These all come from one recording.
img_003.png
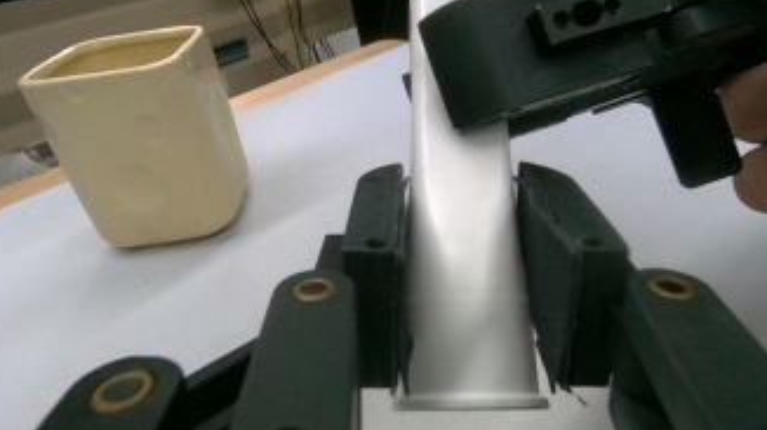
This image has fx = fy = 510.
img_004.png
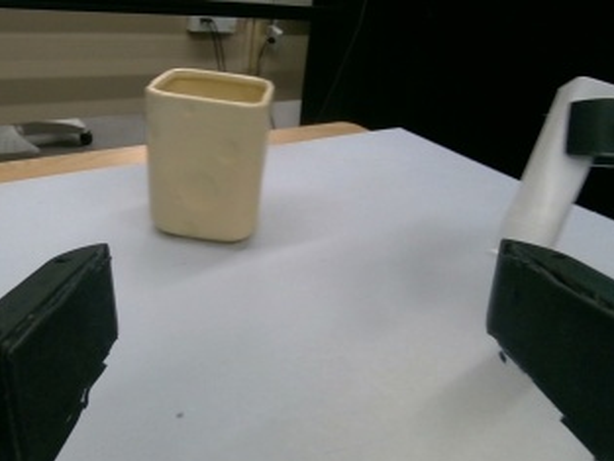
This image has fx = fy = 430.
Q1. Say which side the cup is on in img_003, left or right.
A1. Left

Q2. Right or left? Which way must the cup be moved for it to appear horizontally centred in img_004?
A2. Right

